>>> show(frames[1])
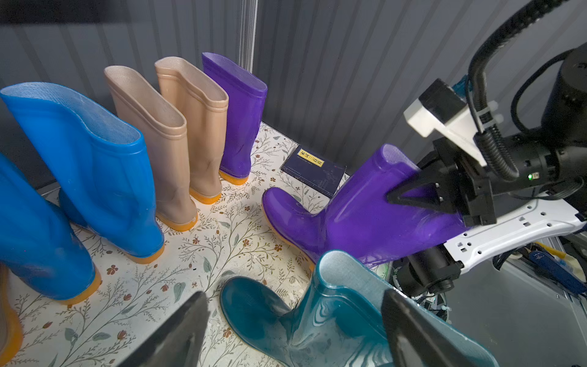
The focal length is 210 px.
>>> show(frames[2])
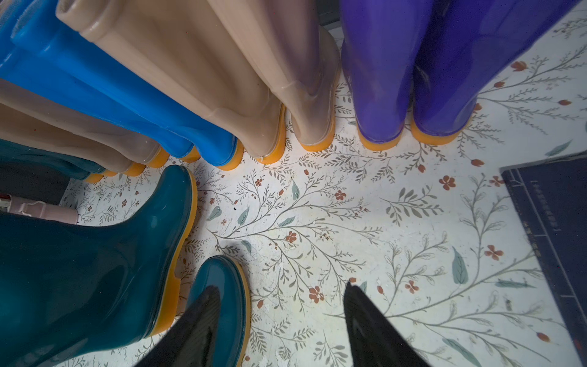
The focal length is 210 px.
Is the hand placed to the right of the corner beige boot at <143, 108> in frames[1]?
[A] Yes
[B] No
A
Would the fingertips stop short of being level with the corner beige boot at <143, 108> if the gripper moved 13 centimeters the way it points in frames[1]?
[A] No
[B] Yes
B
